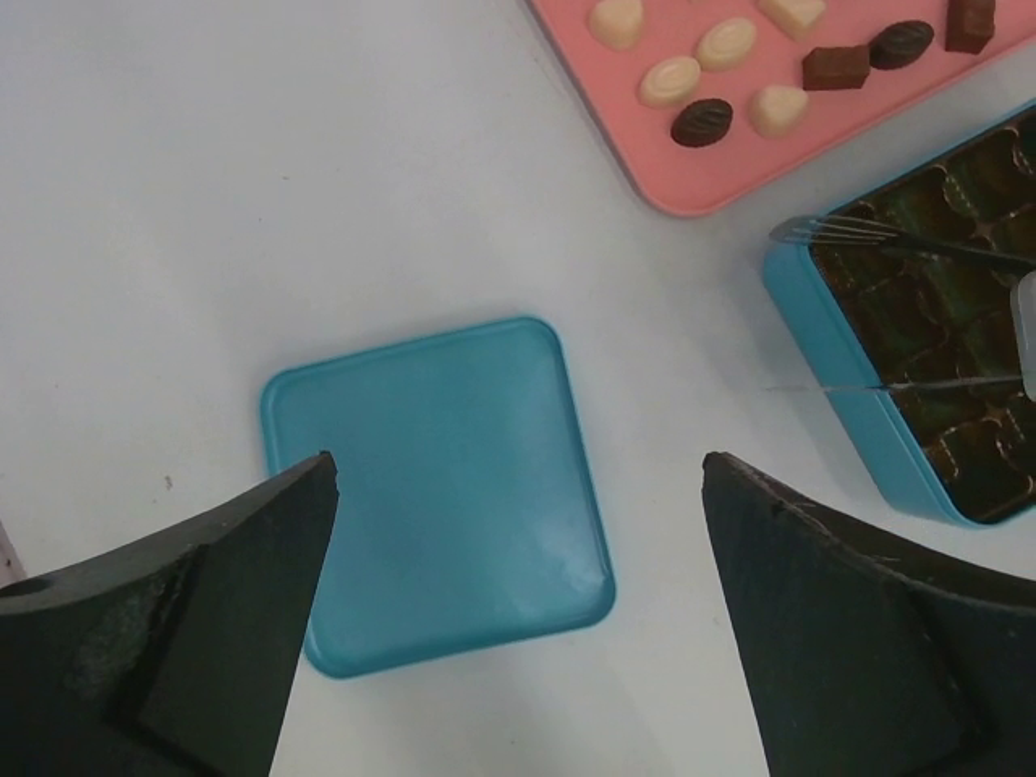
[request] Before I go further, how long is the dark chocolate located at [829, 68]?
A. 5.6 cm
B. 3.8 cm
[reply] B
[request] What is the distance between the camera and the dark chocolate located at [829, 68]?
A. 37.3 cm
B. 61.5 cm
[reply] A
[request] Tell me how far it is between the pink tray located at [688, 182] and the dark chocolate located at [829, 68].
A. 10.5 cm
B. 25.2 cm
C. 16.2 cm
[reply] A
